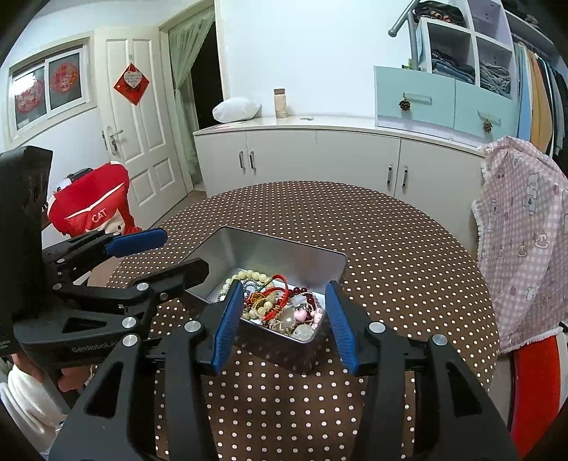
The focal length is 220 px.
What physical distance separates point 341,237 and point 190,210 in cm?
30.8

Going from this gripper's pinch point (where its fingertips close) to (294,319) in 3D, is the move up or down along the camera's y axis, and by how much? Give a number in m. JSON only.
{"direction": "down", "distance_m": 0.047}

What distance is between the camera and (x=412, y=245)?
10.99 inches

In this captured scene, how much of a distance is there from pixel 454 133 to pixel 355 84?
0.66 meters

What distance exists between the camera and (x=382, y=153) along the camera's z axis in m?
0.81

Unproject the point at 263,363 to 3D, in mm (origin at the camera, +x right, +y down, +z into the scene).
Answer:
(-17, 119, 172)

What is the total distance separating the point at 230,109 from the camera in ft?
4.10

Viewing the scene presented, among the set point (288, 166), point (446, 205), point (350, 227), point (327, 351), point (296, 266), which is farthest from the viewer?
point (288, 166)

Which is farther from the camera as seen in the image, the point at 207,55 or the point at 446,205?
the point at 207,55

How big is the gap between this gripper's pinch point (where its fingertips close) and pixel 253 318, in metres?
0.10

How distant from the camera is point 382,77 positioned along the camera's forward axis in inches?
27.31

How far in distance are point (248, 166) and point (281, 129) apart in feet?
0.96

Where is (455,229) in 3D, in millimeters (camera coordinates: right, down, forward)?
(812, -11, 799)

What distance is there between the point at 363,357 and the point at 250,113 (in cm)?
153.0

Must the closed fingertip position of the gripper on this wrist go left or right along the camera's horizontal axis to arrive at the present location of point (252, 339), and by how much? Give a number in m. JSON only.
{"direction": "left", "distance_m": 0.025}

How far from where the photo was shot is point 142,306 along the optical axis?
0.09 metres

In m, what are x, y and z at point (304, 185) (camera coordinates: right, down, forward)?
(0.047, -0.100, 0.473)

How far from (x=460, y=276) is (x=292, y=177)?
3.049 feet

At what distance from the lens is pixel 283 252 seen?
0.720ft

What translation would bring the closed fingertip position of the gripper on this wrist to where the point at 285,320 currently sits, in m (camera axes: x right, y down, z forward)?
(0.001, 0.048, 0.068)

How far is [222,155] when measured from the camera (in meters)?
1.18

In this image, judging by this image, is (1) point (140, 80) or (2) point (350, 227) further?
(1) point (140, 80)

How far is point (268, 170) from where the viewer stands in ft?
3.62

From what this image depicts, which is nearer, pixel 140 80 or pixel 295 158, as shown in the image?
pixel 295 158

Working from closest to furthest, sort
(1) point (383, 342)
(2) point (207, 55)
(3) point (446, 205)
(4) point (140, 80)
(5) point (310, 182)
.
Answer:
(1) point (383, 342) < (5) point (310, 182) < (3) point (446, 205) < (4) point (140, 80) < (2) point (207, 55)

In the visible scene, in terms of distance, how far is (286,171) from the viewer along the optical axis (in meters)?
1.06

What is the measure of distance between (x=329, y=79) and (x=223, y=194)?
111.9 cm
